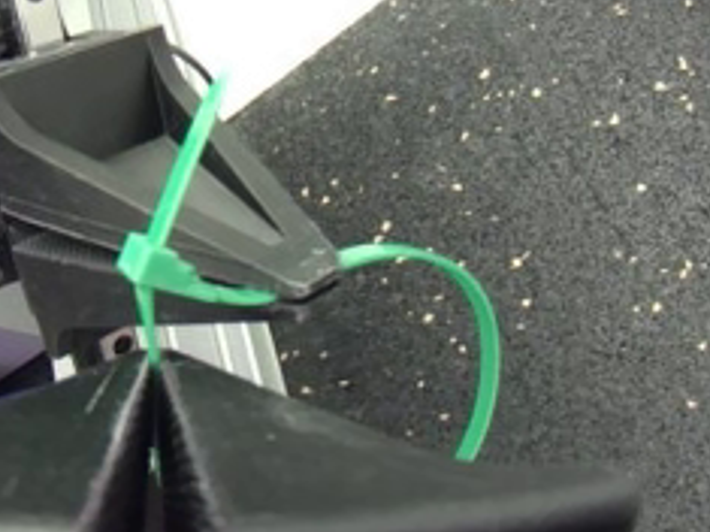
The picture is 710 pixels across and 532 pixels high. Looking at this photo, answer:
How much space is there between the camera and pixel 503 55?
387mm

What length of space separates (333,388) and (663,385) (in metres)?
0.19

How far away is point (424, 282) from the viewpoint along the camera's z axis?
1.264 feet

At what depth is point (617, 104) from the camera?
13.57 inches

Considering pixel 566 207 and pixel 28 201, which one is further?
pixel 566 207

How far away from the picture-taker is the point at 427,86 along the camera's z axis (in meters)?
0.41

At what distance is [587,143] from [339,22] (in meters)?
0.21

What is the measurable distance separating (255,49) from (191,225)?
16.74 inches

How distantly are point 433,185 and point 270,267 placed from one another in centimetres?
29.6

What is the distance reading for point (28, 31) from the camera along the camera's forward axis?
139 millimetres

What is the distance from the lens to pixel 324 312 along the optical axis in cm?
41.5

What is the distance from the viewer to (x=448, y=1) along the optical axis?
0.41 meters

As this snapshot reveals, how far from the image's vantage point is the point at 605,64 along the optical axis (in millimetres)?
352

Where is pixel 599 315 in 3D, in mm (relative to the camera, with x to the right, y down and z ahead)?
(124, 27, 331)

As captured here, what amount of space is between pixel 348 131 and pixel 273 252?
0.33 m

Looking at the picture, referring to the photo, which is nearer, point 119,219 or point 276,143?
point 119,219

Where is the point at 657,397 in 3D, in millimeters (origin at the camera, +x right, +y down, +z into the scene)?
(149, 65, 306)

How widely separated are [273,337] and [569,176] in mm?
203

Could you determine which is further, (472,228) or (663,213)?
(472,228)

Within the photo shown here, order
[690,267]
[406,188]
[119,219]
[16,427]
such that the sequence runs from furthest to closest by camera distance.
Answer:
1. [406,188]
2. [690,267]
3. [119,219]
4. [16,427]

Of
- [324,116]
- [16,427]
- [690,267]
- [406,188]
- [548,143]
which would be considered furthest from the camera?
[324,116]

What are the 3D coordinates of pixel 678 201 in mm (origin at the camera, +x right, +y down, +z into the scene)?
(166, -27, 319)

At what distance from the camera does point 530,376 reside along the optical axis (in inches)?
13.50
